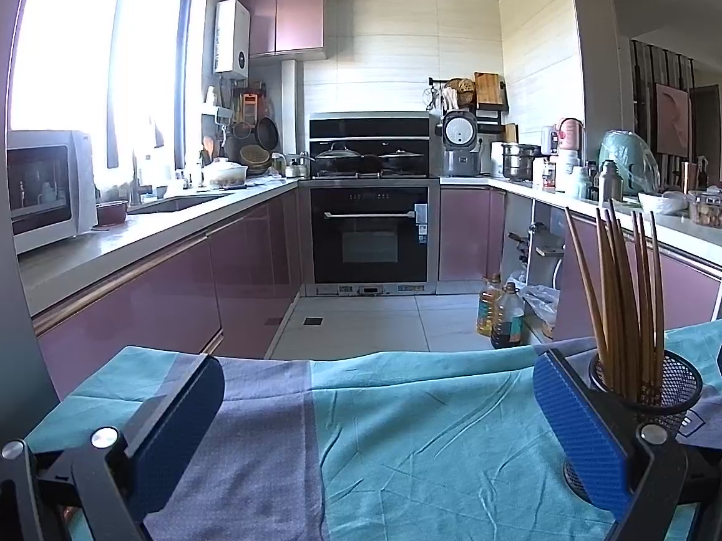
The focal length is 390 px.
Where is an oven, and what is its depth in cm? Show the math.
Position in the image: (372, 233)
Endpoints: (304, 237), (438, 236)
Size in pixels = √((438 − 304)² + (237 − 236)²) = 134 px
True size ≈ 87.9 cm
Distance from the camera = focal length × true size / size in pixels = 390 × 87.9 / 134 = 255.8 cm
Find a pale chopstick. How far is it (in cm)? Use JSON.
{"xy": [597, 317], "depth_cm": 24.4}
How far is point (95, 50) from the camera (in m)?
1.178
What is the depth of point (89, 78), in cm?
118.6
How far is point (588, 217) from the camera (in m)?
1.229
